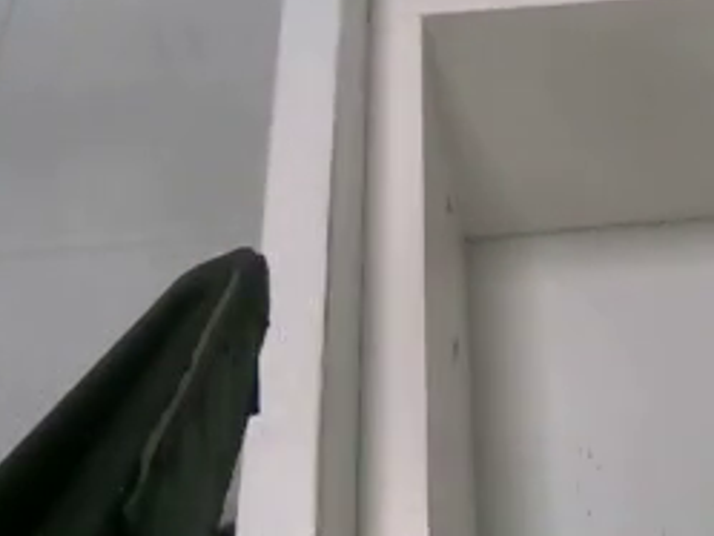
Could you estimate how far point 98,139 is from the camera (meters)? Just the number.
0.970
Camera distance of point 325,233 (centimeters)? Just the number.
24.7
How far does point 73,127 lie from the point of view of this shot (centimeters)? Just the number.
98.9
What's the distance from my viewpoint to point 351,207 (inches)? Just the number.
10.8
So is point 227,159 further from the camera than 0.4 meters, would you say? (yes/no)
Yes
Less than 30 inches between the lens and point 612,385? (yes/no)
Yes
